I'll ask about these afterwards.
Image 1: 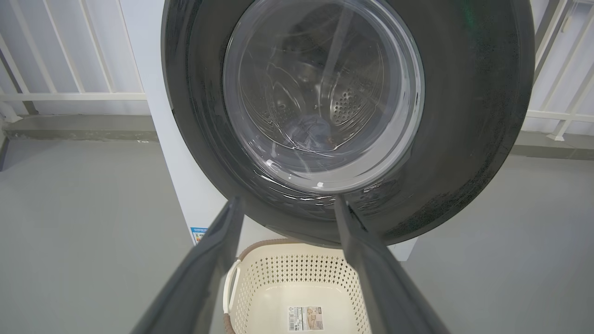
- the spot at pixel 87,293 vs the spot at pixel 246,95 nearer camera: The spot at pixel 246,95.
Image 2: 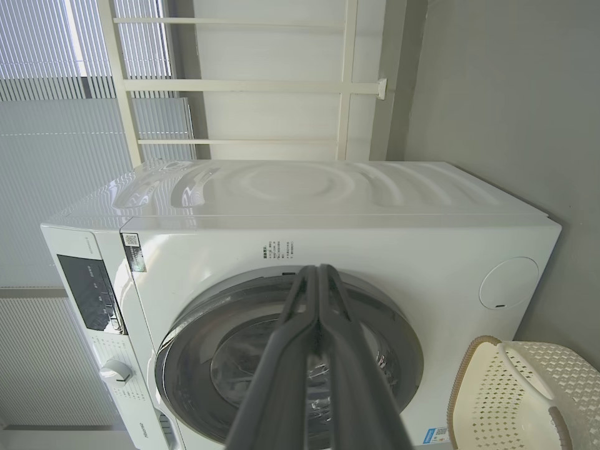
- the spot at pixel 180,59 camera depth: 1.010 m.
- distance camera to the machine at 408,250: 0.440 m.
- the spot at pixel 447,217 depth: 0.436 m.
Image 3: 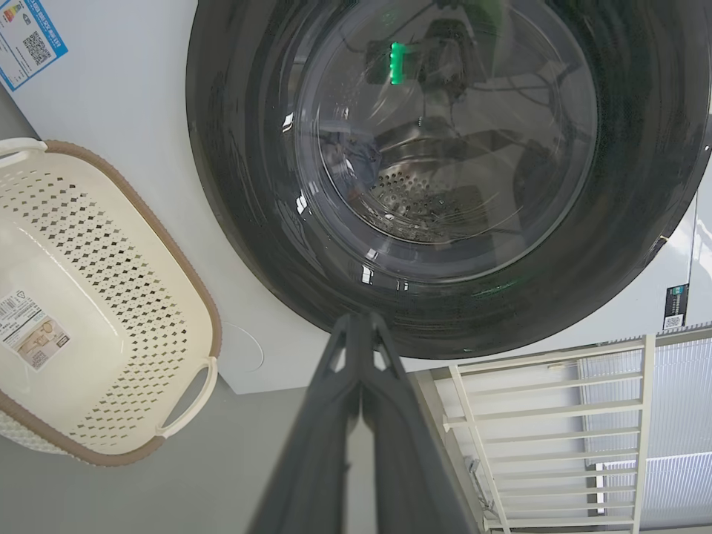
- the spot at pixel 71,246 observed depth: 0.414 m.
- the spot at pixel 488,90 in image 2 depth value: 0.638 m.
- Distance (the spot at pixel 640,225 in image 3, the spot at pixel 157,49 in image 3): 0.467 m.
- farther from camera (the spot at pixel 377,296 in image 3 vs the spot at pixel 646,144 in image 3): The spot at pixel 377,296 in image 3.
